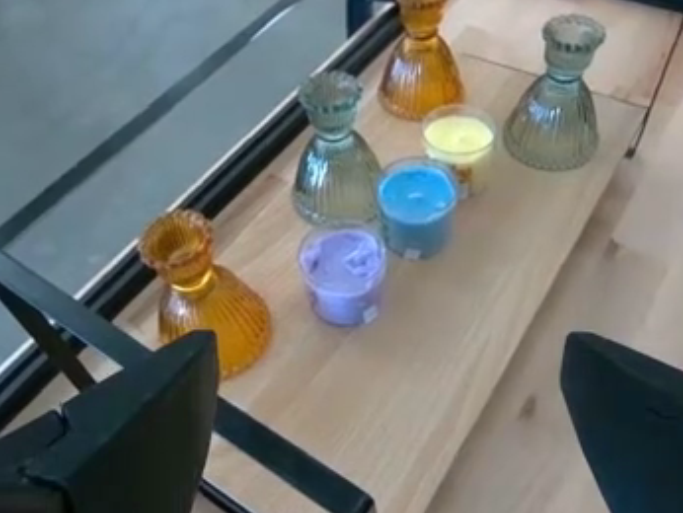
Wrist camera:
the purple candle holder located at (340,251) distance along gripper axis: 10 in
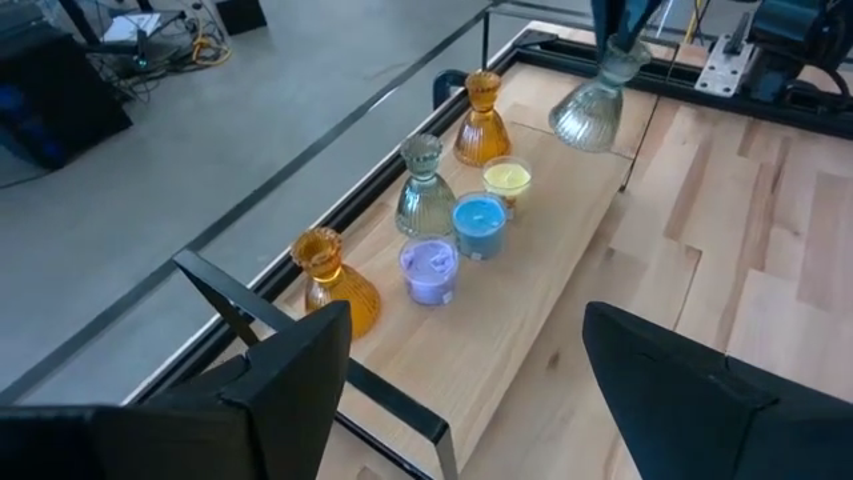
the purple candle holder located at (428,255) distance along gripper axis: 10 in
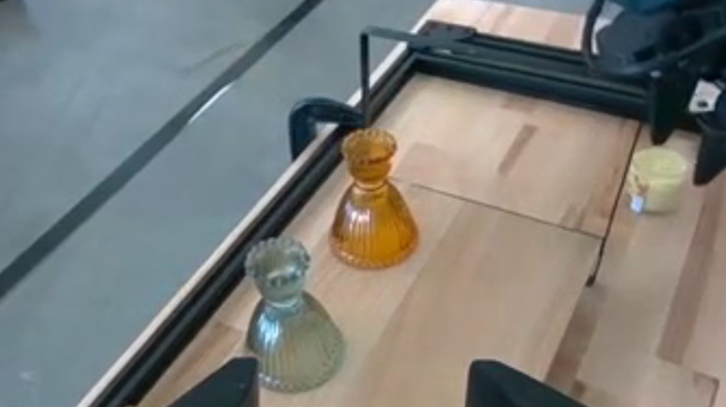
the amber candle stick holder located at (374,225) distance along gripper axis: 16 in
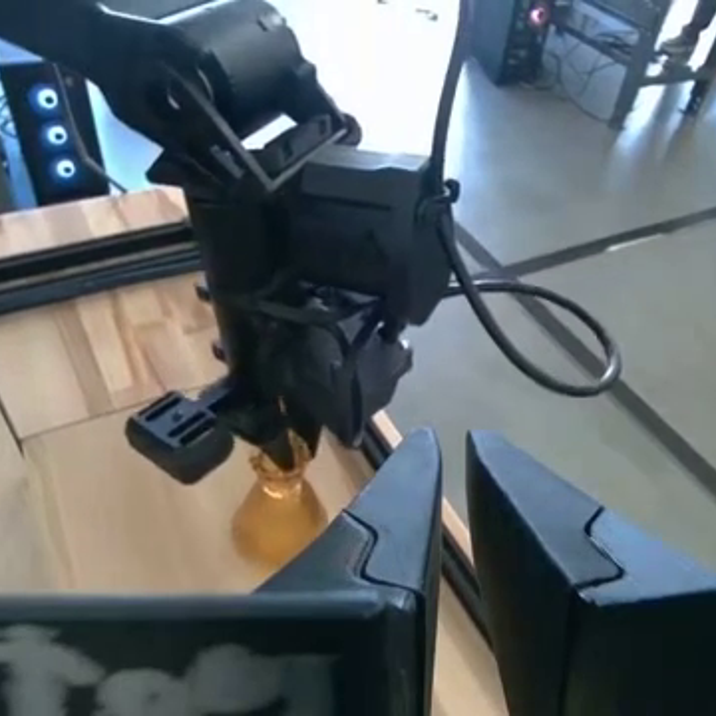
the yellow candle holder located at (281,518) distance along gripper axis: 12 in
